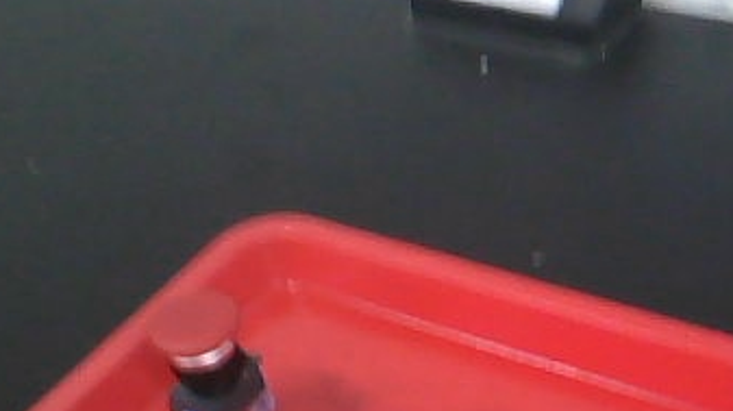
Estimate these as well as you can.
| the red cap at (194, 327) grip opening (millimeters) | 35 |
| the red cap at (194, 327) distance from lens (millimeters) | 438 |
